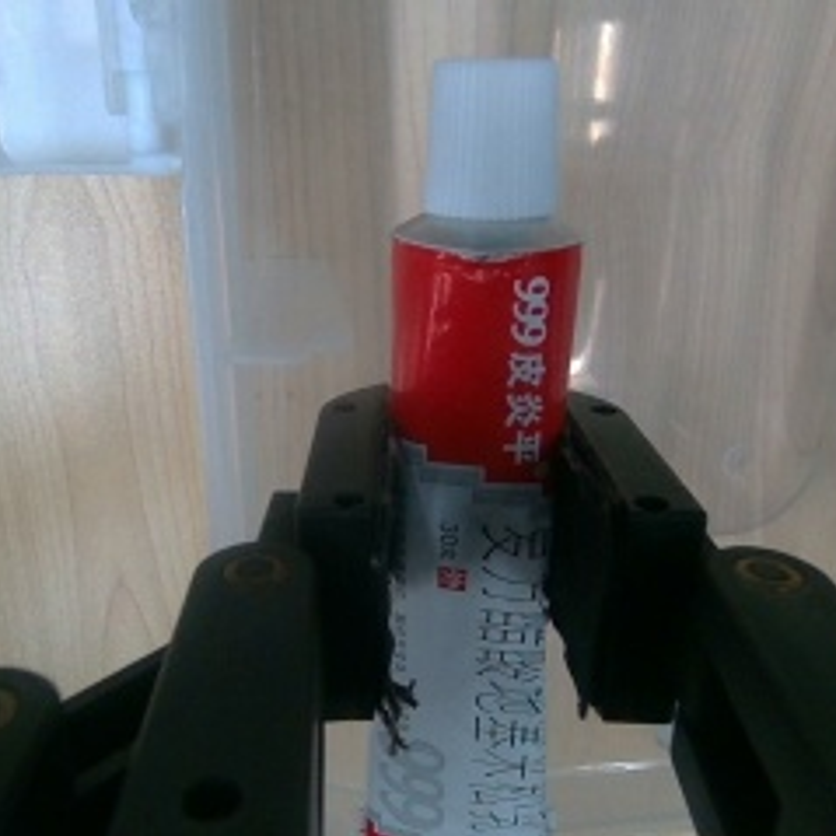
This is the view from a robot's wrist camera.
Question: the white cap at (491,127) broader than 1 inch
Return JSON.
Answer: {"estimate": false}

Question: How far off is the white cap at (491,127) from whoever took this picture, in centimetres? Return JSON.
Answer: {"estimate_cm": 8.3}

